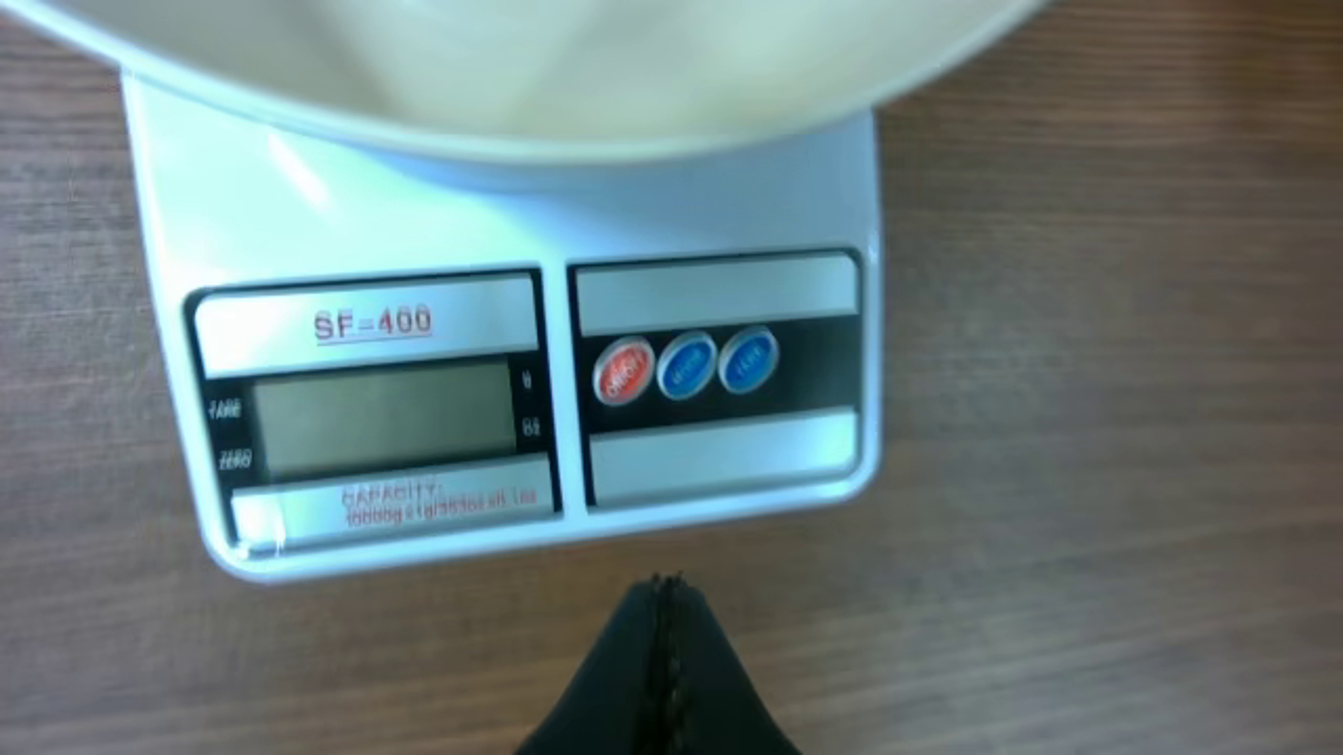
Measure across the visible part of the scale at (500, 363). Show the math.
Actual span: about 15.0 cm
Opposite edges: (160, 327), (880, 327)
Span in pixels = 880 - 160 = 720 px
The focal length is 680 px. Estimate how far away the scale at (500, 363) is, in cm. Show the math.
Depth = focal length * actual span / span in pixels = 680 * 15.0 / 720 = 14.2 cm
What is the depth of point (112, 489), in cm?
14.8
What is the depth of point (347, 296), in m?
0.134
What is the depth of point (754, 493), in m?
0.162
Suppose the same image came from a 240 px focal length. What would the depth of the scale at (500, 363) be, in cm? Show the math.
Depth = focal length * actual span / span in pixels = 240 * 15.0 / 720 = 5.0 cm
